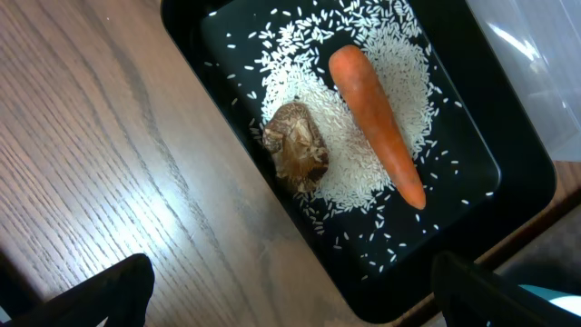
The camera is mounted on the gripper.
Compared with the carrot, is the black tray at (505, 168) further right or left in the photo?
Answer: Right
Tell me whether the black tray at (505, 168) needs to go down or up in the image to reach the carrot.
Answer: Up
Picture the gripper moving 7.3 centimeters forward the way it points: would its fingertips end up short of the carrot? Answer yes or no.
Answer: Yes
